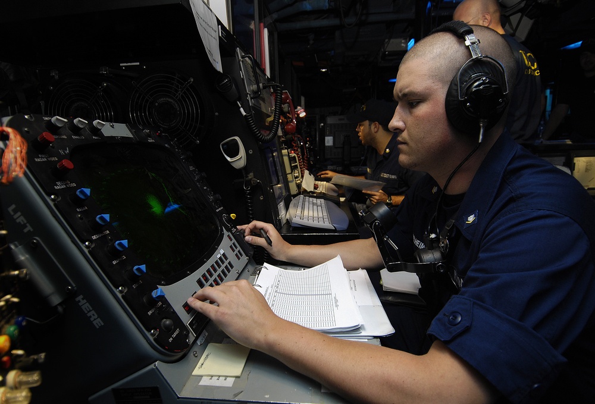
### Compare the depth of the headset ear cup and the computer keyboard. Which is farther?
The computer keyboard.

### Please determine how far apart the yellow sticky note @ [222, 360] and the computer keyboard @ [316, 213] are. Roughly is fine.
21 in.

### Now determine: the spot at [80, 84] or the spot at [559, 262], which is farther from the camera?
The spot at [80, 84].

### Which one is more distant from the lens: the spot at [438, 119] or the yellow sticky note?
The spot at [438, 119].

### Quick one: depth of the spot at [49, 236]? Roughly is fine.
14 in.

